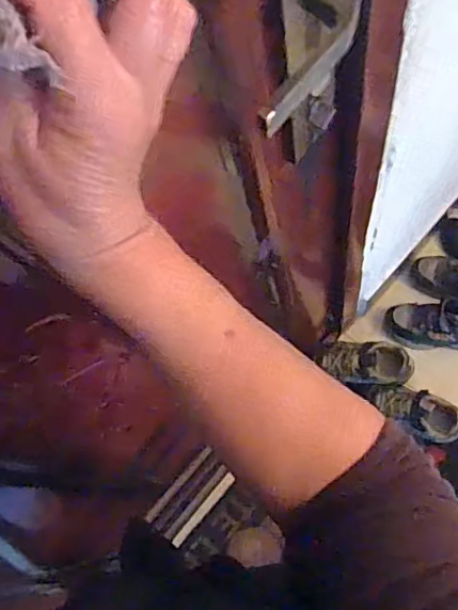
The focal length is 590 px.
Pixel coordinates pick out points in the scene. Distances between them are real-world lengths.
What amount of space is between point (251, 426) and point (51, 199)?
0.439 ft

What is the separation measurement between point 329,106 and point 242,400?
0.32 meters

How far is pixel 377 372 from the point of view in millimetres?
1165

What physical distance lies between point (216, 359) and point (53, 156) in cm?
11.1

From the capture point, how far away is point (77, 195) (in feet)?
0.87

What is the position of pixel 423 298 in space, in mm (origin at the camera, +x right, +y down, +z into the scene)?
(408, -12, 1198)

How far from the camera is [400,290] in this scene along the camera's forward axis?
123.6cm

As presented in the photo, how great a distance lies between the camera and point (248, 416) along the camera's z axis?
29.5 cm

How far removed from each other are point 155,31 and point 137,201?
0.07m

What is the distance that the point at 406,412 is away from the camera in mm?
1138

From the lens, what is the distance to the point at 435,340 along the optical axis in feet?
3.84

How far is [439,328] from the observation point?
45.95 inches

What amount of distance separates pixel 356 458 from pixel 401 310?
98.6cm

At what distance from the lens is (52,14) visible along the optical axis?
224 millimetres

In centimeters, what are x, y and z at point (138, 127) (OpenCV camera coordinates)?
(-3.5, -7.1, 26.5)

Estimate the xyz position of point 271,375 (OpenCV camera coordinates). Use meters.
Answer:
(0.022, 0.037, 0.296)

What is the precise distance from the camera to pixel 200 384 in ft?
0.97

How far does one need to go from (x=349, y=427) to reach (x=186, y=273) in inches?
4.42
